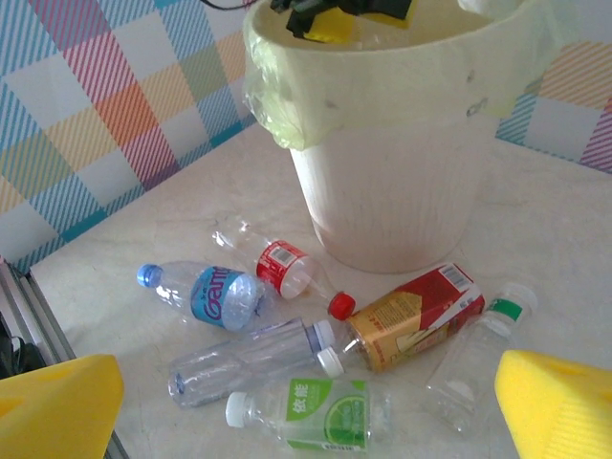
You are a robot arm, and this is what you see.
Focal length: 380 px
- Fingertips: closer than 10 cm to the orange-brown bottle at (x=416, y=311)?
= no
- How far is the blue-capped bottle at (x=206, y=292) from my fingertips? Give it in cm.
= 36.5
- How far ahead of your fingertips is the green-label bottle at (x=316, y=411), counting only the way the gripper faces? Give it in cm.
= 16.5
- how far from the small red-label bottle at (x=282, y=268) are the gripper tips right now
Give it in cm.
= 36.3
- Say how far the tool tip is from the green-capped bottle at (x=478, y=354). Give it in cm.
= 36.5
- left/right + up/down from the gripper axis to the green-label bottle at (x=316, y=411)
Give it in cm.
= 1.1 right, 22.6 down
